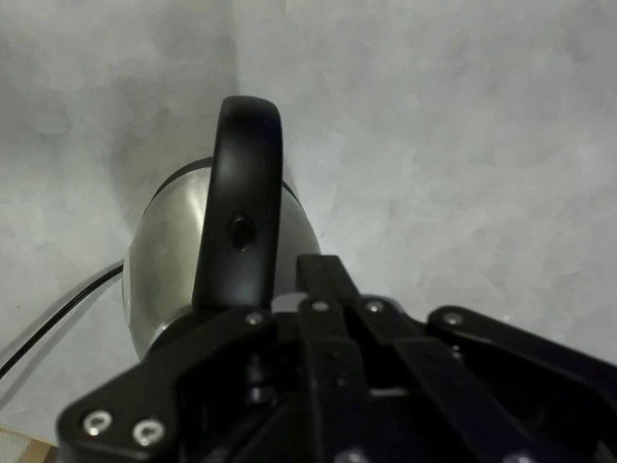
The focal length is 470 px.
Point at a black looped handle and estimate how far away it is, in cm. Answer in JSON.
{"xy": [247, 148], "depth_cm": 24.1}
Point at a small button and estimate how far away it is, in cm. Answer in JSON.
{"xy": [241, 232], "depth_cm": 23.7}
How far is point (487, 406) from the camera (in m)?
0.081
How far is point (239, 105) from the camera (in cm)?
25.4
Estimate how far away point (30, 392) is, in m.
0.537
